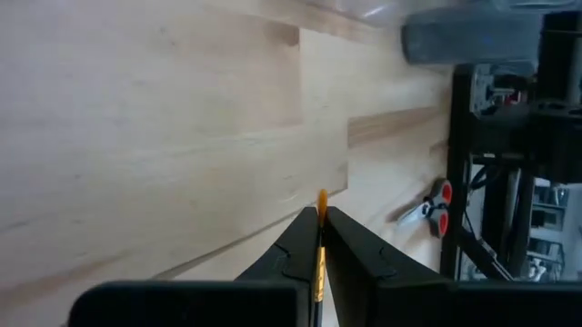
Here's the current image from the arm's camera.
**Question:** Depth estimate for point (x=160, y=68), please. Answer in mm. Tell me briefly.
**Answer:** The depth of point (x=160, y=68) is 85 mm.

**Question:** Depth estimate for point (x=560, y=173), please. Answer in mm. Tell me briefly.
**Answer:** The depth of point (x=560, y=173) is 328 mm.

**Question:** Depth estimate for point (x=43, y=230), please. Answer in mm. Tell me briefly.
**Answer:** The depth of point (x=43, y=230) is 68 mm.

**Question:** Depth estimate for point (x=292, y=178), please. Answer in mm. Tell me briefly.
**Answer:** The depth of point (x=292, y=178) is 139 mm.

